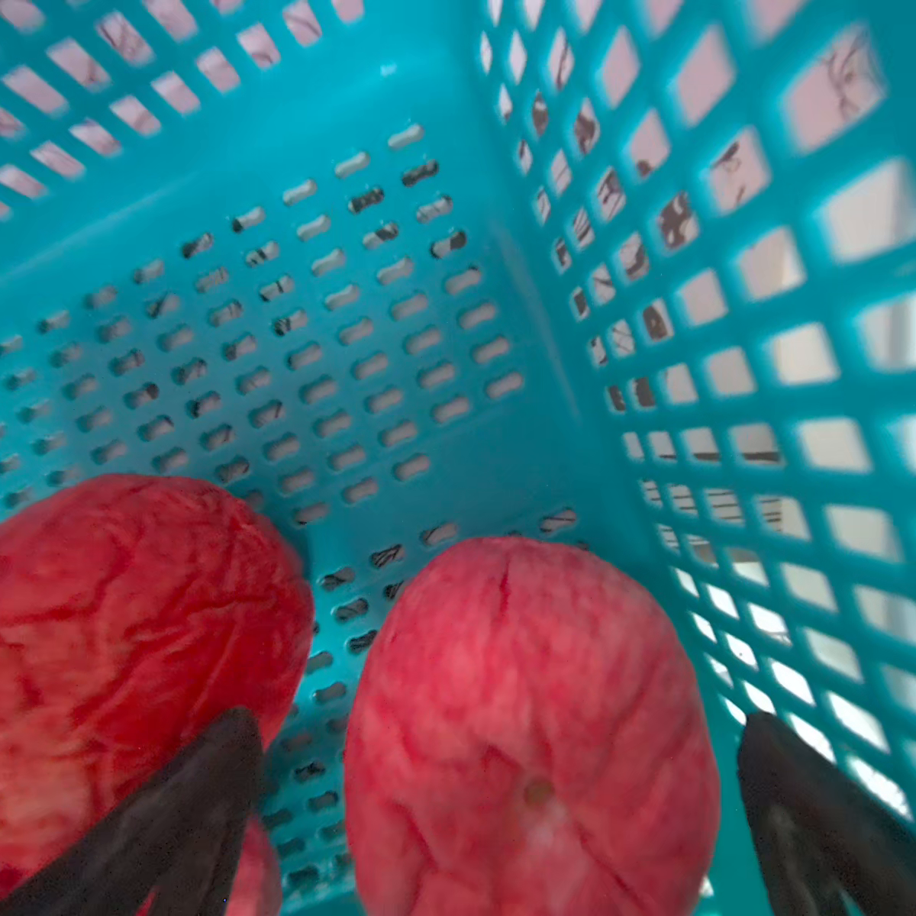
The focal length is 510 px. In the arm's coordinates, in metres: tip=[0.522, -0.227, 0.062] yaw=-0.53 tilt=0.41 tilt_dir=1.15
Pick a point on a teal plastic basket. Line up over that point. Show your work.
Teal plastic basket: at (880, 379)
Where the gripper would land: (503, 739)
Gap right in the picture ≈ 0.040 m
Gap up in the picture ≈ 0.059 m
Picture right, in the arm's axes = (cos(yaw), sin(yaw)) = (cos(-0.53), sin(-0.53)) = (0.863, -0.506)
Picture up, in the arm's axes = (-sin(yaw), cos(yaw)) = (0.506, 0.863)
Move = gap right × picture right + gap up × picture up = 0.040 × (0.863, -0.506) + 0.059 × (0.506, 0.863) = (0.064, 0.031) m
Target = tip + move = (0.522, -0.227) + (0.064, 0.031) = (0.586, -0.196) m
Distance to move = √(0.064² + 0.031²) = 0.071 m
Lined up already (within 0.02 m)? 0.071 ≥ 0.02, so no
